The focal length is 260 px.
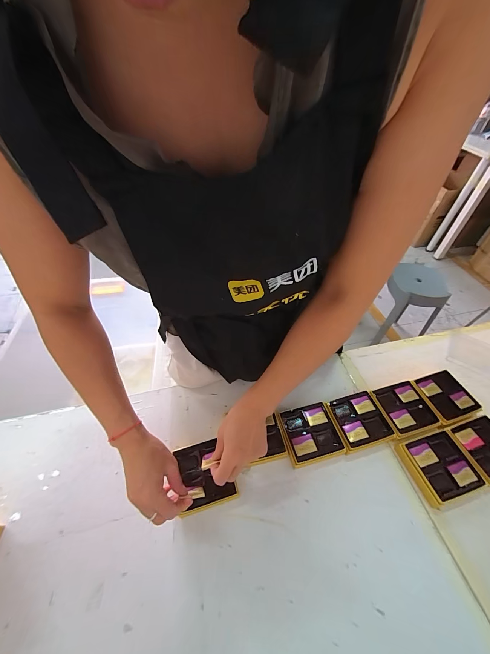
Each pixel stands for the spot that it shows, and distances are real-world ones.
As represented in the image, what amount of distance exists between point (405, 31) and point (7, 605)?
2.341 feet

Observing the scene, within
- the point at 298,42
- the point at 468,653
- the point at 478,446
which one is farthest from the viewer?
the point at 478,446

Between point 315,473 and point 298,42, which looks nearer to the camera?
point 298,42

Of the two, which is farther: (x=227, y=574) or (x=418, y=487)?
(x=418, y=487)

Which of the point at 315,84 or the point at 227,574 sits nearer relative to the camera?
the point at 315,84

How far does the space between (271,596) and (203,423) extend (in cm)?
26.8

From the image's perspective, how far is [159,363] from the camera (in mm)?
732

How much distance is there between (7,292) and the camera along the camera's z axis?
6.422 ft

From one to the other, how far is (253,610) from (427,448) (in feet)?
1.226

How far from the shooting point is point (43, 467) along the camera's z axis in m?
0.466

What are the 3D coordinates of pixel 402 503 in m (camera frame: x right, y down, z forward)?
(0.260, 0.291, 0.429)

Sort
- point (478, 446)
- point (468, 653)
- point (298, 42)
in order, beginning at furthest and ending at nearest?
1. point (478, 446)
2. point (468, 653)
3. point (298, 42)

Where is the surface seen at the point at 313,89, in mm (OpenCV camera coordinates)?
(40, -141, 154)

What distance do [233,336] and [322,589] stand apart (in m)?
0.381

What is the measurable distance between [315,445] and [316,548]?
0.144 metres

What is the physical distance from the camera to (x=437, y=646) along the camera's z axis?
0.336 m

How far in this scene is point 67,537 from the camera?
0.401m

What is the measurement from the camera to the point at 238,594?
0.367 m

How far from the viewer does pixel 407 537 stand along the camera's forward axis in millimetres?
403

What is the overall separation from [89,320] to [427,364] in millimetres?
725

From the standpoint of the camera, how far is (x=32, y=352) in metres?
1.087

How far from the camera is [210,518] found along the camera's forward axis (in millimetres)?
422

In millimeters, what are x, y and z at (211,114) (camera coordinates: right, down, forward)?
(-22, -141, 172)
